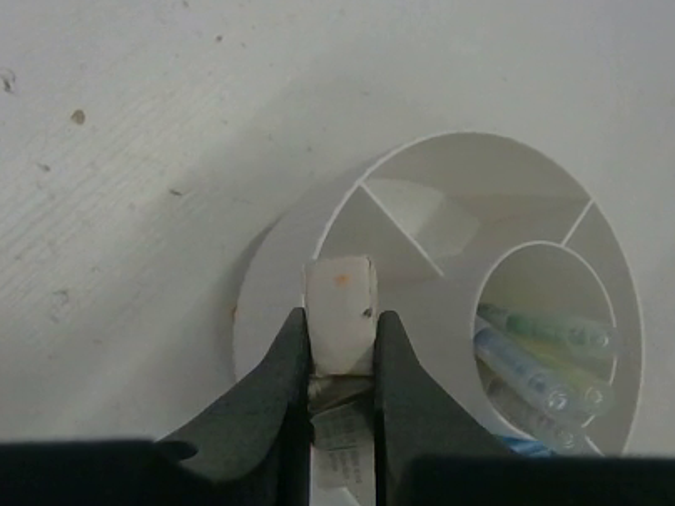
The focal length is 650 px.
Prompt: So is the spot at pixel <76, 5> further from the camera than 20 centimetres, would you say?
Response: Yes.

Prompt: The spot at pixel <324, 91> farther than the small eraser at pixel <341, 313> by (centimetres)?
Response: The spot at pixel <324, 91> is 18.4 centimetres farther back.

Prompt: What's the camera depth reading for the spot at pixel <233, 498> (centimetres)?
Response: About 5.5 centimetres.

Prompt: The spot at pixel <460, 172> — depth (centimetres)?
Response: I'd say 25.1 centimetres.

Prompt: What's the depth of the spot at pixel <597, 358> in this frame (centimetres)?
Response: About 20.6 centimetres.

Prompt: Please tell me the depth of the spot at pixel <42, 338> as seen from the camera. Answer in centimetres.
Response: I'd say 24.8 centimetres.

